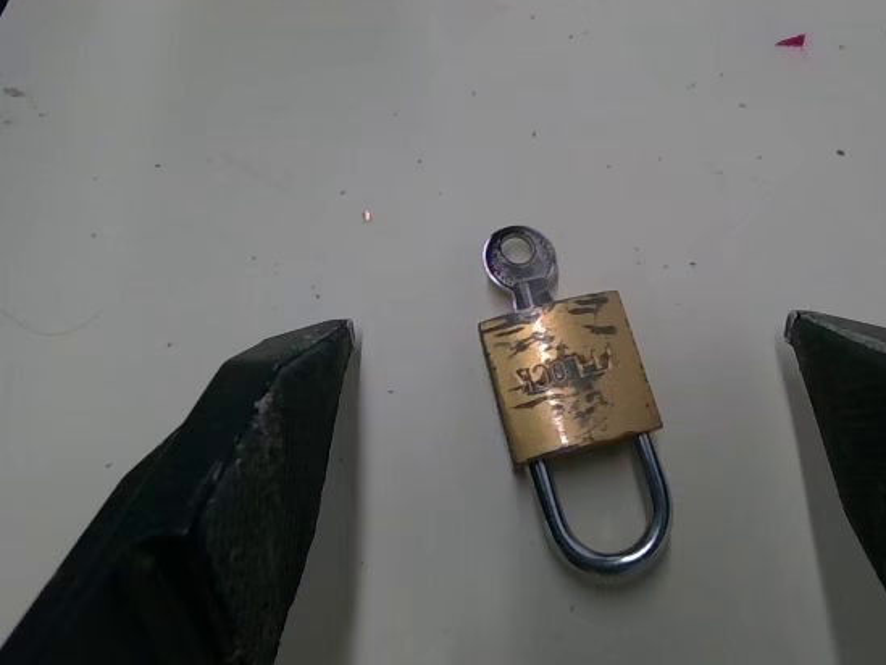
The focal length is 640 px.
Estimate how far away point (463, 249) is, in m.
0.117
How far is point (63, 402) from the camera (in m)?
0.104
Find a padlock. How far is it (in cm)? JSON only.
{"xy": [565, 362], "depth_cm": 9.9}
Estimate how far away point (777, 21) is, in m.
0.146
